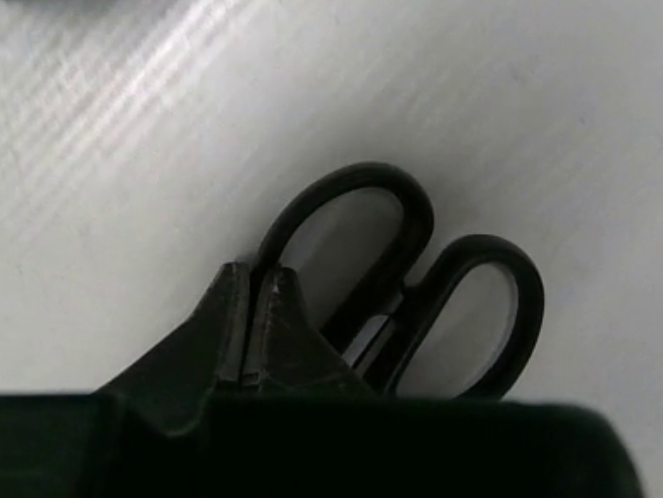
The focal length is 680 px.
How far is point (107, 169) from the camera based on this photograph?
14.4cm

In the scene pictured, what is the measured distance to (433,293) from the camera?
15.4 cm

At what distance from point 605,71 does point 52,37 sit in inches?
4.74

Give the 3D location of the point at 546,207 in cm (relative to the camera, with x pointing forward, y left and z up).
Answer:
(15.6, -4.9, 1.0)

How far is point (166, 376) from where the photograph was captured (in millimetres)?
86

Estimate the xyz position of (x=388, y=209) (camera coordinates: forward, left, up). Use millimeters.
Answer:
(152, -12, 9)

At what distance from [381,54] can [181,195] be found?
0.175ft

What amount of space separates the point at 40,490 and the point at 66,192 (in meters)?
0.12

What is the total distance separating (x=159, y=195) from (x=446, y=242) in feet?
0.21

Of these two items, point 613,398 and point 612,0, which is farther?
point 613,398

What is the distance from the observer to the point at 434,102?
0.485 feet

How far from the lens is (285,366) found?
0.09 metres

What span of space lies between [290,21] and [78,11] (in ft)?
0.15

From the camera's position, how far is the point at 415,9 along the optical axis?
14.3cm

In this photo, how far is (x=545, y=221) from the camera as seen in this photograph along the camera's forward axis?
15.7 centimetres

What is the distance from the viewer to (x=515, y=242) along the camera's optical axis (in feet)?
0.52

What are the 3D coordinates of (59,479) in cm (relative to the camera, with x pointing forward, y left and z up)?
(3.5, 1.4, -1.2)

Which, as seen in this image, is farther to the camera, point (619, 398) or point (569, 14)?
point (619, 398)

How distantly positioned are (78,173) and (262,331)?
0.218 ft

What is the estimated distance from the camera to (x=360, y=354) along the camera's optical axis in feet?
0.52
